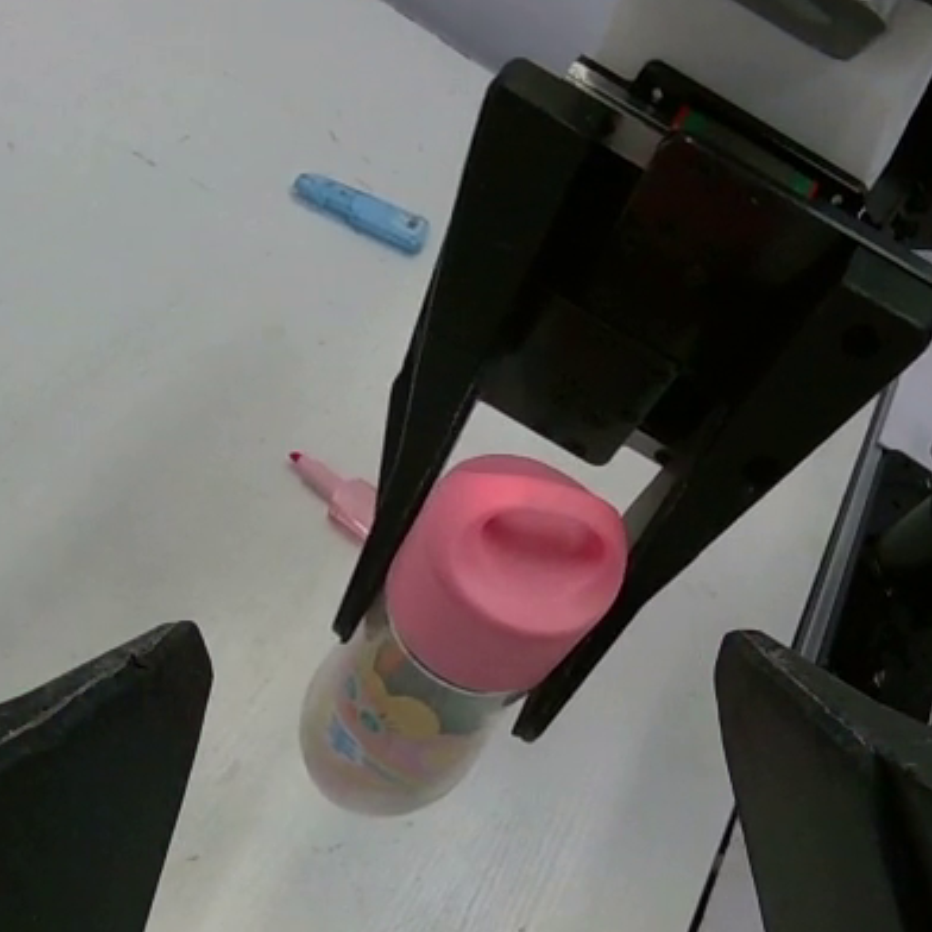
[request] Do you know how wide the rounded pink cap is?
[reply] Roughly 1.5 inches.
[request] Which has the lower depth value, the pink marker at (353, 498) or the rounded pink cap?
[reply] The rounded pink cap is closer.
